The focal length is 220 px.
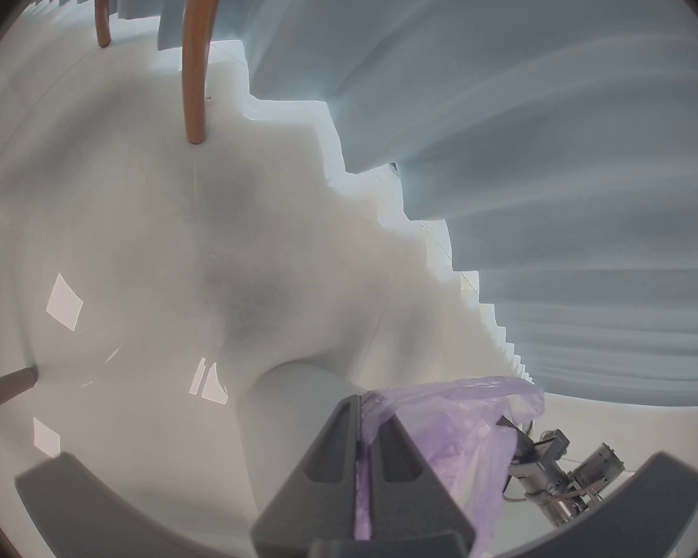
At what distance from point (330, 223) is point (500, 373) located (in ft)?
3.381

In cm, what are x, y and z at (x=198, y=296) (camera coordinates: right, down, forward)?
(-20.0, 2.2, 25.3)

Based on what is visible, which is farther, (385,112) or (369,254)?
(369,254)

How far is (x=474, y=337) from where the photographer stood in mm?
660

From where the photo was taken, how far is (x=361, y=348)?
1.304ft

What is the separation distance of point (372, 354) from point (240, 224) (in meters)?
0.328

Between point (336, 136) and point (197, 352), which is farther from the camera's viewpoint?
point (336, 136)

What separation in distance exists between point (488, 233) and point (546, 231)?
0.424ft

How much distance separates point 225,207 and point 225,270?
8.9 cm

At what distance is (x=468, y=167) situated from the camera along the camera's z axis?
30.2 cm

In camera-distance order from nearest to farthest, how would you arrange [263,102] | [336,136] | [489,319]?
[263,102], [336,136], [489,319]

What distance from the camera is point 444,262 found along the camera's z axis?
1.856ft

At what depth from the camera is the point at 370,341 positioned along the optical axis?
410 mm

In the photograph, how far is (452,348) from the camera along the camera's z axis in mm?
575

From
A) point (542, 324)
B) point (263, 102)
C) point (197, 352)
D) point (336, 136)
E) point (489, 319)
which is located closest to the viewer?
point (197, 352)

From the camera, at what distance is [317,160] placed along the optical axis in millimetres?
358

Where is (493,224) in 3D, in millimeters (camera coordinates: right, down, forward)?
(314, -123, 409)

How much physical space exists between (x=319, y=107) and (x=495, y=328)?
38.19 inches

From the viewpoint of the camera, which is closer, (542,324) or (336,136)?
(336,136)

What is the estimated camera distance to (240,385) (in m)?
0.274

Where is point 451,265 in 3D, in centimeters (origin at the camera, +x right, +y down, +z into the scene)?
(29.4, -3.9, 58.5)

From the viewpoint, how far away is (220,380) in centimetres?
26.0

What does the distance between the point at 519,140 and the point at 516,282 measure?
42.7 cm
